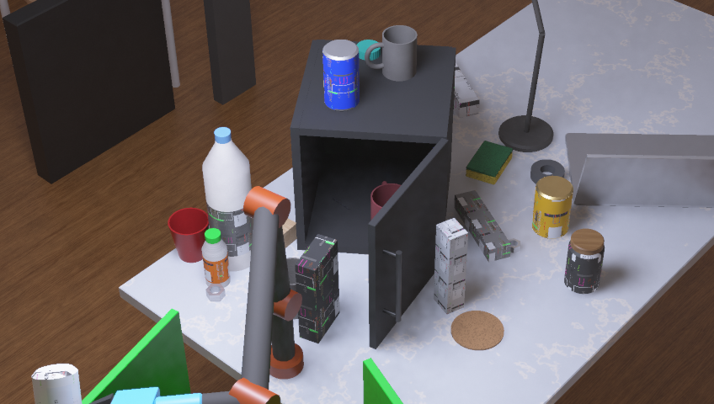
Input: Let me know the depth of the nut at (215, 295). Report lengths in m.
Output: 2.47
Input: depth of pixel (423, 247)
Report lengths in m.
Output: 2.42
Input: Can you measure the nut at (215, 295) to the cup at (189, 232) in m?
Output: 0.18
Input: How far do you reckon pixel (379, 217) is from the box at (482, 225) in m?
Output: 0.44
Input: Depth of the box at (482, 225) from the viewer in m?
Output: 2.58
Input: Judging from the image, how far is pixel (357, 176) from pixel (679, 131) in m?
Output: 0.73
